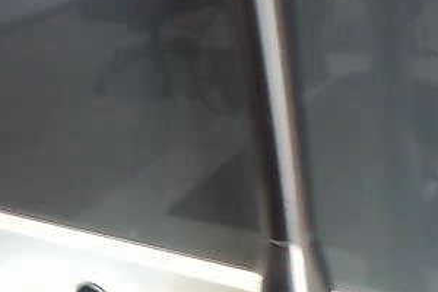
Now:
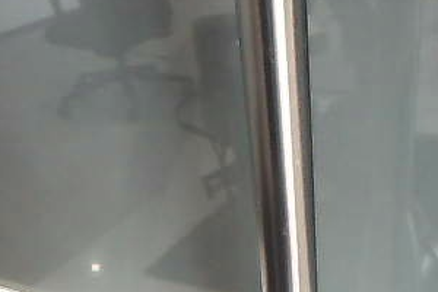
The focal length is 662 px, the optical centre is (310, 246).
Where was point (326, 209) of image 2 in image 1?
[325, 126]
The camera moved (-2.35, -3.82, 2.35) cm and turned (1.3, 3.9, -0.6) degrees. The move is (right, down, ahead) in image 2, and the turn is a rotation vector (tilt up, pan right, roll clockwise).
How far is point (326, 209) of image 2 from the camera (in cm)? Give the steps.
In image 1: (325, 126)
Lens distortion: small
Corrected for the turn = (325, 126) rotated by (-1.3, -3.9, 0.6) degrees = (281, 141)
Parallax in y = 141 - 209 = -68 px
Pixels from centre = 141 - 246 = -105 px
Depth = (focal length * move down - pixels from centre * move ahead) / parallax = (662 * (-3.82) - (-105) * 2.35) / (-68) = (-2528.84 - (-246.75)) / (-68) = -2282.09 / (-68) = 33.6 cm
